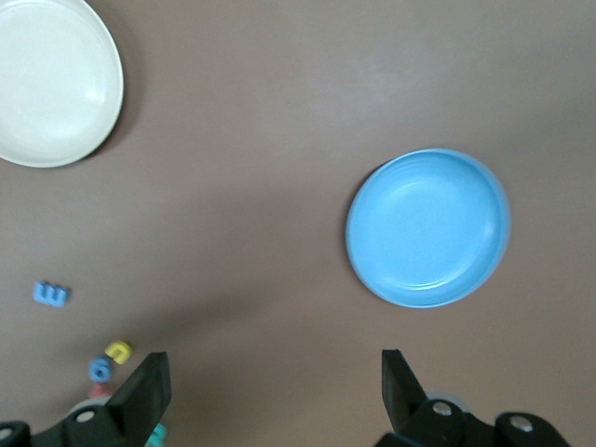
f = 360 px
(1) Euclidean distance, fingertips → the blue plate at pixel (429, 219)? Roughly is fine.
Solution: 35 centimetres
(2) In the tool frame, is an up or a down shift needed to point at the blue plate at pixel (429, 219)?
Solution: up
